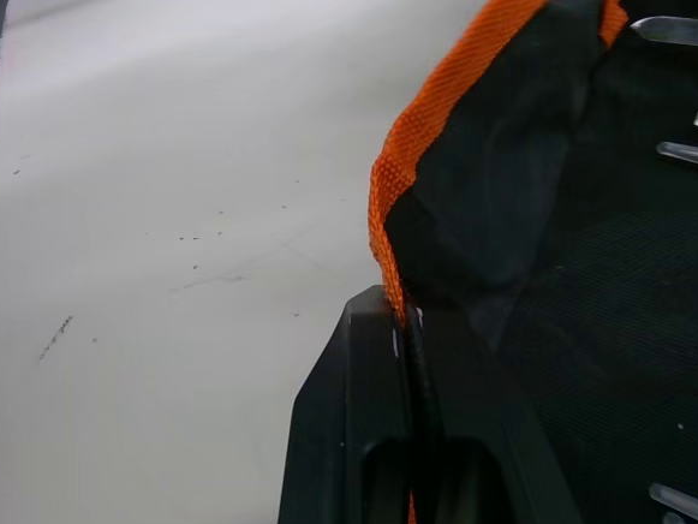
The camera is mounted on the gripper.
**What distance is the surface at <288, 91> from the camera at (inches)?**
~7.1 inches

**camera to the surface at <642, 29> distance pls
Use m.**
~0.152 meters

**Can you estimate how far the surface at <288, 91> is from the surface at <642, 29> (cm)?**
~12.1 centimeters

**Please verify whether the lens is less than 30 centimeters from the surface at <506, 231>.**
Yes

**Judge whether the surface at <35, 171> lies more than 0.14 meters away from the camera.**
Yes

